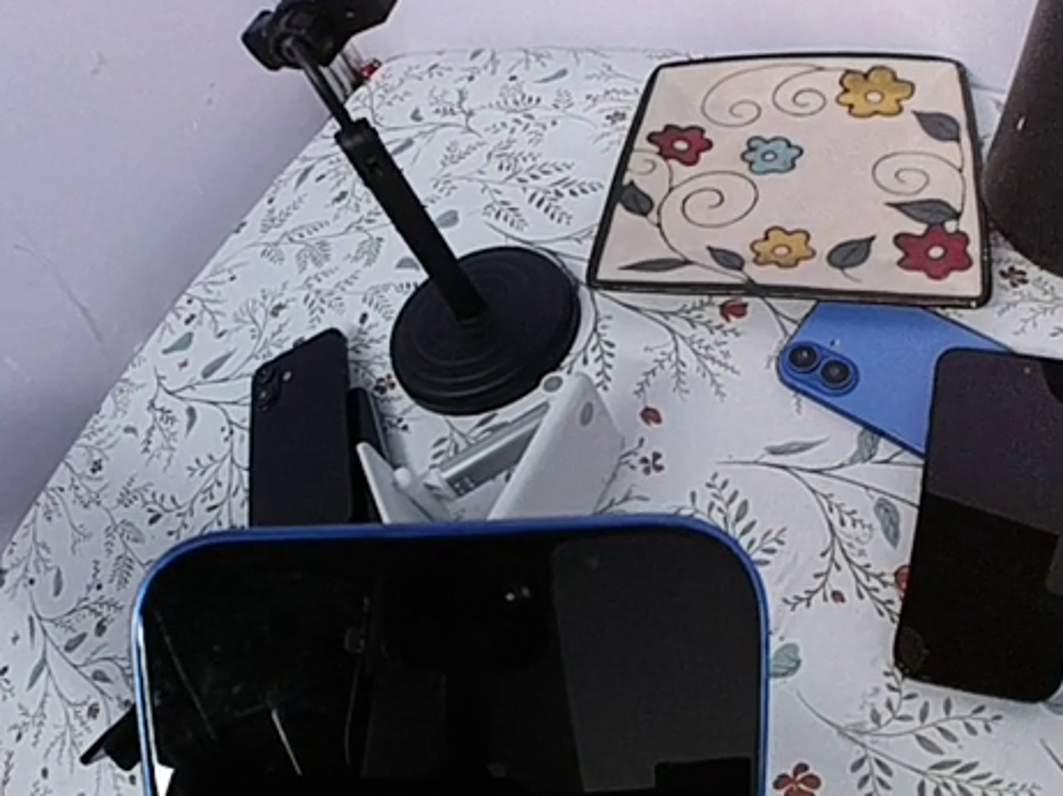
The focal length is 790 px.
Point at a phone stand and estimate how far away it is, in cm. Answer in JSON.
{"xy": [559, 448], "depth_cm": 31.3}
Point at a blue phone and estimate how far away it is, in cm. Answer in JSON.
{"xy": [861, 361], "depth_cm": 32.4}
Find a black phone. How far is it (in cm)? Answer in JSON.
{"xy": [994, 552], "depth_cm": 25.5}
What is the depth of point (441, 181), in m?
0.538
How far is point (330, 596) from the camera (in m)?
0.086
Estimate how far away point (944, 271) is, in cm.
31.6
